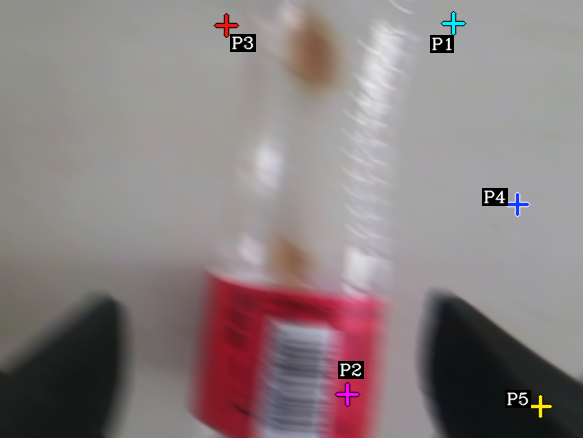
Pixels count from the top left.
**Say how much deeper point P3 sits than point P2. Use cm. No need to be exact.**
about 5 centimeters

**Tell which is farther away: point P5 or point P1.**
point P1

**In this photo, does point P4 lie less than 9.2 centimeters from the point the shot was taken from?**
no

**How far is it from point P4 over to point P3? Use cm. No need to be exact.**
about 14 centimeters

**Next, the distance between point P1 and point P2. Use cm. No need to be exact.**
about 16 centimeters

